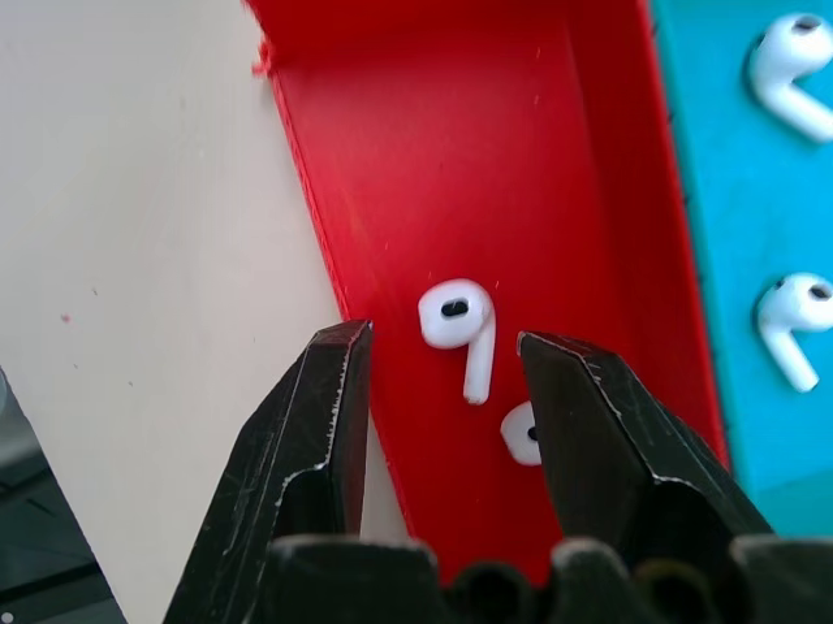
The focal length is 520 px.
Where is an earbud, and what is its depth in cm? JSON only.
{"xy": [456, 311], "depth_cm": 12.1}
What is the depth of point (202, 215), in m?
0.128
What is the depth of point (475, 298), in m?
0.122
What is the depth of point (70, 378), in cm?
13.0
